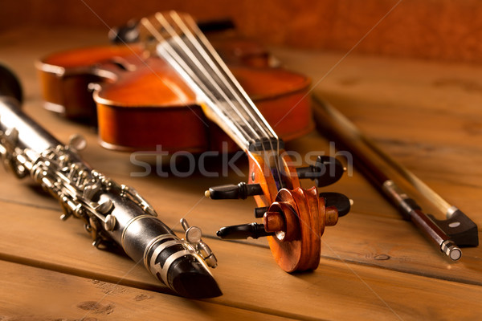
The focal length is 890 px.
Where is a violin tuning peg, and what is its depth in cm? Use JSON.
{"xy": [234, 191], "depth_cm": 55.5}
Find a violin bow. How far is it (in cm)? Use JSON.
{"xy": [386, 184], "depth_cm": 66.1}
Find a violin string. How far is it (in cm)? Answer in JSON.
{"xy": [229, 82], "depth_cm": 71.2}
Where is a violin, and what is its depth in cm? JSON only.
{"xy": [202, 100], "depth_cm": 68.3}
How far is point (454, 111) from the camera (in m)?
0.87
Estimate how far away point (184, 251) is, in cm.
52.7
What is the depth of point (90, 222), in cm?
59.4
